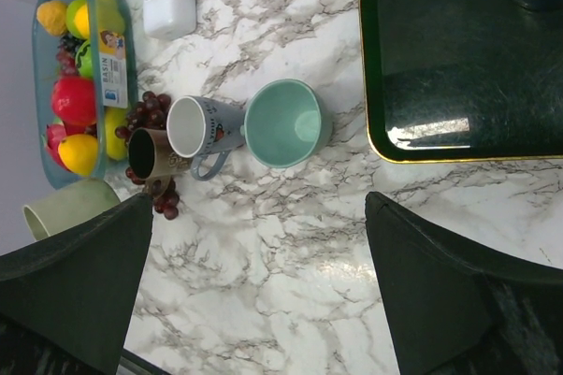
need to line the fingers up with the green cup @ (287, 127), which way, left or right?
It's right for the green cup @ (287, 127).
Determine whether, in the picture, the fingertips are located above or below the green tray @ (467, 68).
The fingertips appear below the green tray @ (467, 68) in the picture.
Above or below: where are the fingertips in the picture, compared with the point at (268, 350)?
The fingertips appear above the point at (268, 350) in the picture.
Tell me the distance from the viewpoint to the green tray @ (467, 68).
About 305 mm.
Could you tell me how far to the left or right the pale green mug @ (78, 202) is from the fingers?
Around 246 mm to the left.
